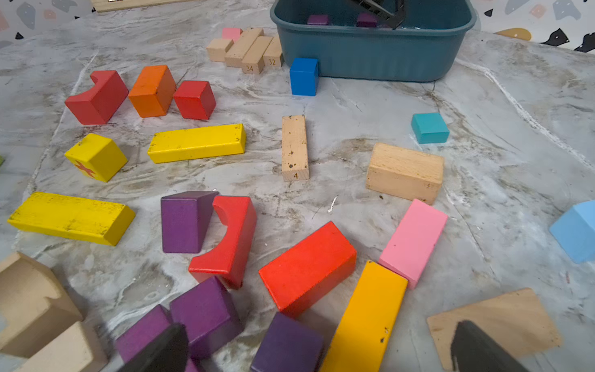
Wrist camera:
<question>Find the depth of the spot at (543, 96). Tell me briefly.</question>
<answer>29.6 centimeters from the camera.</answer>
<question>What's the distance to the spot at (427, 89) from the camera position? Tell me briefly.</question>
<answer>Approximately 32.0 centimeters.</answer>
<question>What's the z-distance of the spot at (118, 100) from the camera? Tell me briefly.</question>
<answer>Its depth is about 35.3 centimeters.</answer>
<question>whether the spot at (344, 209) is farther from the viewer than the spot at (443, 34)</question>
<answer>nope</answer>
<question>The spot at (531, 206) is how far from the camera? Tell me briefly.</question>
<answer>Somewhere near 21.3 centimeters.</answer>
